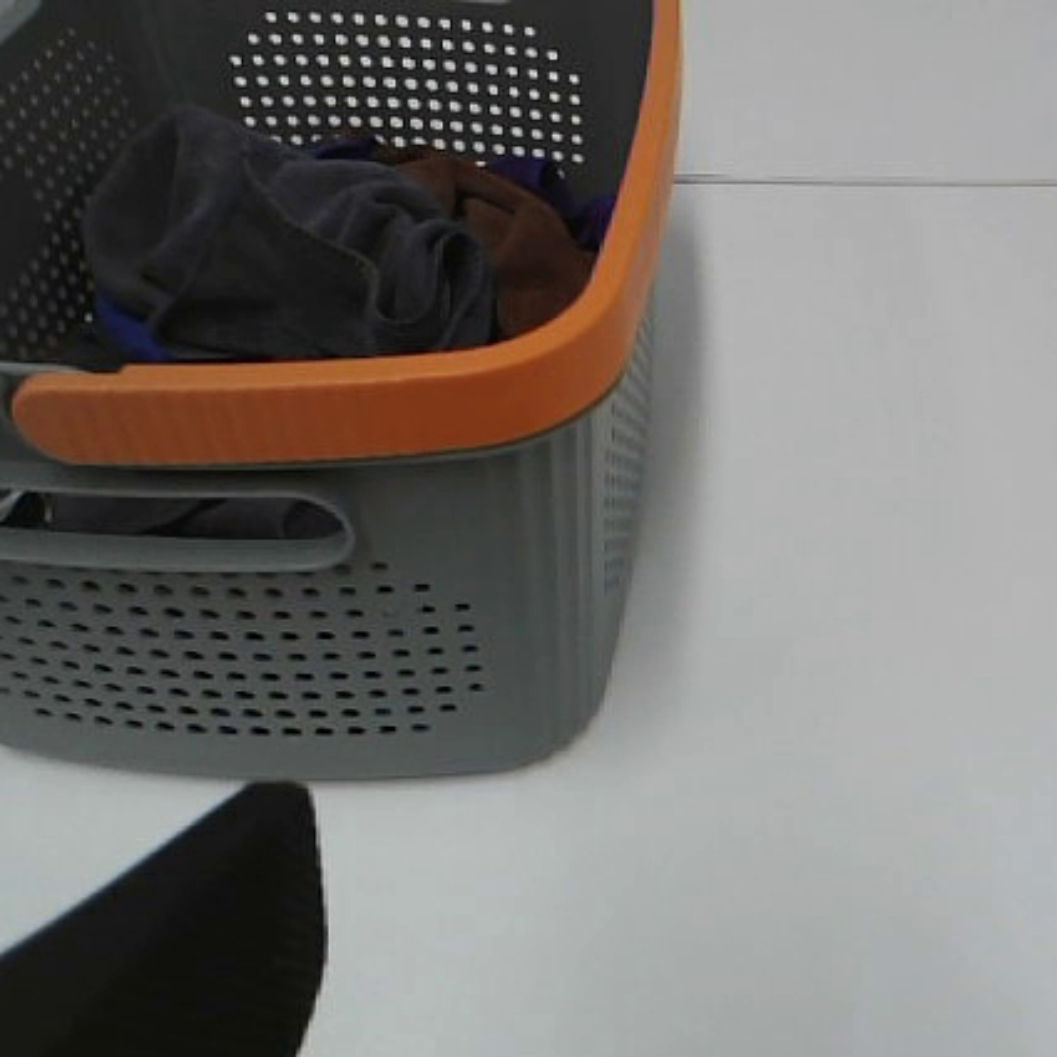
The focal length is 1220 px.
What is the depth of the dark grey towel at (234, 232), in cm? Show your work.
Actual size ≈ 16.1 cm
Edges: (85, 232), (468, 232)
Apparent size = 468 - 85 = 383 px
Depth = focal length · actual size / apparent size = 1220 · 16.1 / 383 = 51.3 cm
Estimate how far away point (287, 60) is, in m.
0.602
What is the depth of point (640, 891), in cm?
41.1
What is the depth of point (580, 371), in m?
0.310
